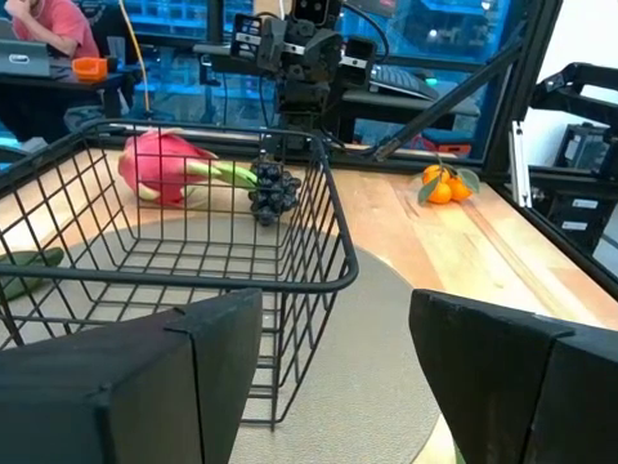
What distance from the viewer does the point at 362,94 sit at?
1.177 metres

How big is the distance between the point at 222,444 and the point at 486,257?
0.477 meters

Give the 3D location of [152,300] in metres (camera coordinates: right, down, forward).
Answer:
(-0.136, 0.060, 0.358)

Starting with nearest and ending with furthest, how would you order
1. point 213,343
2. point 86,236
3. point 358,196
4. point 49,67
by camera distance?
point 213,343, point 86,236, point 358,196, point 49,67

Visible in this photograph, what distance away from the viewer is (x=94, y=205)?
0.501m

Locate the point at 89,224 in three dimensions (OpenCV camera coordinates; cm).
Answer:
(-24.4, -0.8, 45.7)

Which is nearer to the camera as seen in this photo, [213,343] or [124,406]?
[124,406]

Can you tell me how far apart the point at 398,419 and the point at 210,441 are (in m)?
0.242

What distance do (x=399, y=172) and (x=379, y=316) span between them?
0.442 meters

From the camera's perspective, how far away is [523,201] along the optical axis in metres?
0.680

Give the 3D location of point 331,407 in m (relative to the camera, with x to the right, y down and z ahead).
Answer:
(0.015, 0.119, 0.282)

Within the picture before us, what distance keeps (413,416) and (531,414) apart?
24.0cm

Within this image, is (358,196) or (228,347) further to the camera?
(358,196)

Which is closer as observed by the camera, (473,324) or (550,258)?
(473,324)

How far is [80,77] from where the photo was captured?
2140 millimetres

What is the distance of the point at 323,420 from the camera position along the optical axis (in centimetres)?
27.2

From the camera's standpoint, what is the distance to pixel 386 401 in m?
0.290

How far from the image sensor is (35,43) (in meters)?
2.028

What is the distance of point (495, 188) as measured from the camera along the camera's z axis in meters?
0.750

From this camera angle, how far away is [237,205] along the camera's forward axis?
545 millimetres

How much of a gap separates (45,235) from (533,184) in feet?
2.508

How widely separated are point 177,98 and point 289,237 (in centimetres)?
267.0

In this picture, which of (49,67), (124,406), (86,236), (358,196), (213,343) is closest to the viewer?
(124,406)
